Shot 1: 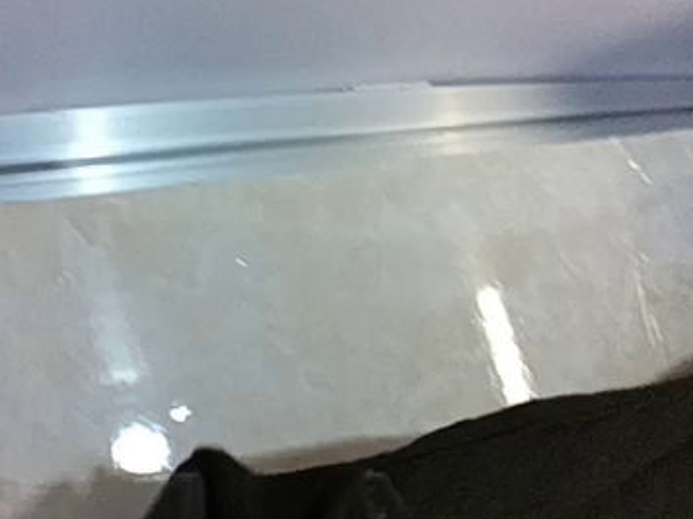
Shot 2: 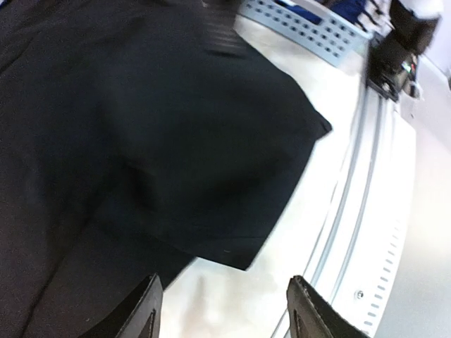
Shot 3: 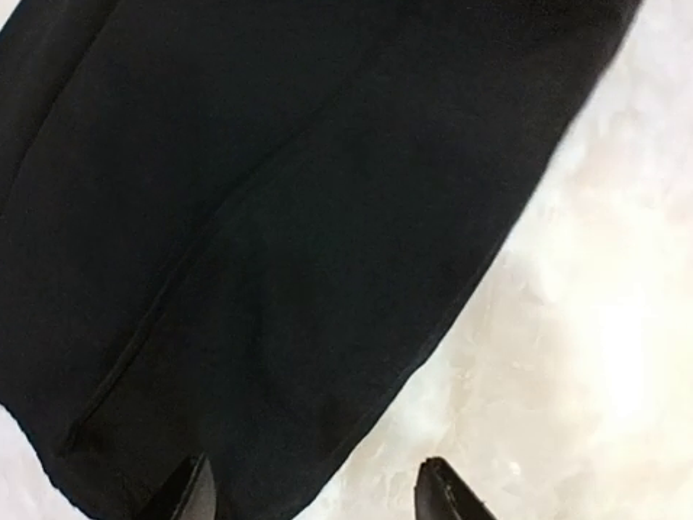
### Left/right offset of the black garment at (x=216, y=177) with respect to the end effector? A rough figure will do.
left 4 cm

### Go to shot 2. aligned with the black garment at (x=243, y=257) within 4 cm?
no

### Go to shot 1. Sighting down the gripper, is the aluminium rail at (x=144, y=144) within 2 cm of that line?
no

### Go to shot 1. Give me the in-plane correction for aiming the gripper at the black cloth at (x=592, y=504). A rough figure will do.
right 12 cm, down 12 cm

